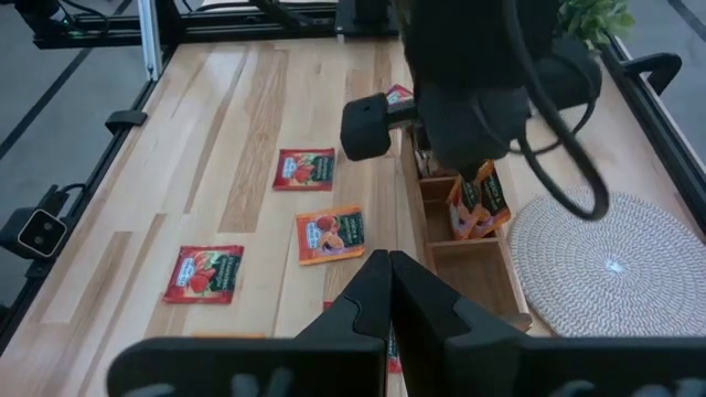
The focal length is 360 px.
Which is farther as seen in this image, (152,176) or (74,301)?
(152,176)

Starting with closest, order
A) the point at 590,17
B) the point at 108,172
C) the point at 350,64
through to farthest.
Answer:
1. the point at 590,17
2. the point at 108,172
3. the point at 350,64

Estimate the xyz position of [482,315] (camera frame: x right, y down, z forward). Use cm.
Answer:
(2.4, 2.1, 6.6)

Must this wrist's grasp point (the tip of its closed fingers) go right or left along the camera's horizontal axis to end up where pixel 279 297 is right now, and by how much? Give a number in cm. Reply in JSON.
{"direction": "left", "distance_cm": 8.6}

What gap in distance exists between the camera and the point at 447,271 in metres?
0.365

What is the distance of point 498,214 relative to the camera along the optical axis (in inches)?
13.22

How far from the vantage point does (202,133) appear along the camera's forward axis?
518 mm

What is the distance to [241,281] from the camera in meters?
0.380

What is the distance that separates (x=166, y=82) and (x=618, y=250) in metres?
0.681

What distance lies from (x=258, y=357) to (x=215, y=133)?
527 millimetres

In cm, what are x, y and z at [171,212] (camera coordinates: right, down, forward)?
(-22.4, 1.3, 44.0)

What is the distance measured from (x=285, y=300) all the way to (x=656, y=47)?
2.450m

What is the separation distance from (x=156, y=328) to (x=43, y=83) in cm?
257.2

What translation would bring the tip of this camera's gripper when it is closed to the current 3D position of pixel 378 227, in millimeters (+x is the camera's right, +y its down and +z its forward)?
(19, 11, 300)

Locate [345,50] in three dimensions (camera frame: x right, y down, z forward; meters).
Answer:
(-0.012, -0.259, 0.613)

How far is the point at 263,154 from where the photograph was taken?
485mm

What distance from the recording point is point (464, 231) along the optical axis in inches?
14.48

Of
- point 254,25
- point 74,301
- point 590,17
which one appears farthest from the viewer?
point 254,25

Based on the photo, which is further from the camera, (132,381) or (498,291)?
(498,291)

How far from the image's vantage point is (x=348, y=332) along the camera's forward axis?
60mm

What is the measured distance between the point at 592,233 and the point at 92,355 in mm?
522

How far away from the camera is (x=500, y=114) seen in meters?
0.202

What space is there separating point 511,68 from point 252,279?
31.6 cm

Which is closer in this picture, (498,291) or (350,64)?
(498,291)

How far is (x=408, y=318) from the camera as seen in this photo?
0.263ft

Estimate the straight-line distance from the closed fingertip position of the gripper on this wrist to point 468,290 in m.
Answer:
0.273

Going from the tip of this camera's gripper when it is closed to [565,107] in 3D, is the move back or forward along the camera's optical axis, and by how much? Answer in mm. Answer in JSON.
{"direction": "forward", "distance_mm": 137}
